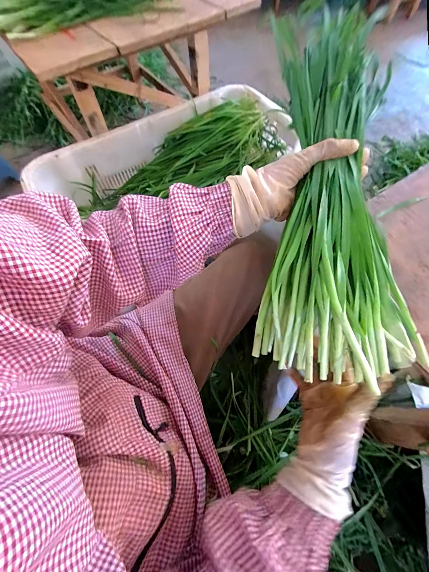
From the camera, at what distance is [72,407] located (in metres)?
0.212

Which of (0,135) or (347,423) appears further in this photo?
(0,135)

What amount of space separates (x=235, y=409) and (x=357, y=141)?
0.489m

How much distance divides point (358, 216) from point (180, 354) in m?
0.296

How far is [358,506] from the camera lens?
0.457 m

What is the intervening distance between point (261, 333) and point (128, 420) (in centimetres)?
18.2

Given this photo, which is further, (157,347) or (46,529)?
(157,347)

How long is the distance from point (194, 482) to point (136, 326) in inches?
8.59

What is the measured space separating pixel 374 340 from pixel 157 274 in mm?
236

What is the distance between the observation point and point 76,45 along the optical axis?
61.5 cm

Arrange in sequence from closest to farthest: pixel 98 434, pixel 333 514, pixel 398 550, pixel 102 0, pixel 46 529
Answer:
pixel 46 529, pixel 333 514, pixel 98 434, pixel 398 550, pixel 102 0

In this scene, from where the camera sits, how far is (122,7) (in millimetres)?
651

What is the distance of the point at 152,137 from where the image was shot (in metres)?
0.718

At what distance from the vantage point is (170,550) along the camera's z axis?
0.891ft

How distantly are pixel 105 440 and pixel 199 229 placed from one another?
0.242m

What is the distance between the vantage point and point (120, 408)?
0.287m

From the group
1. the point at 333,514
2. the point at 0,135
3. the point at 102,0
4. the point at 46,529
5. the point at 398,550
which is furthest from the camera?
the point at 0,135

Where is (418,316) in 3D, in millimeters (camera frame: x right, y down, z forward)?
(252, 37, 306)

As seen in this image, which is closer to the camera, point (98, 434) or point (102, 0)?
point (98, 434)

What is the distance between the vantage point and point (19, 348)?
18.7cm

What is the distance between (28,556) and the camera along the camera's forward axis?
0.401ft

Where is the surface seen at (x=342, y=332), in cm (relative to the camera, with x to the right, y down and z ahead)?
(11.2, 4.0, 21.7)

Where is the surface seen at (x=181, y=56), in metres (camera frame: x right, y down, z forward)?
(-0.235, -1.641, 1.720)
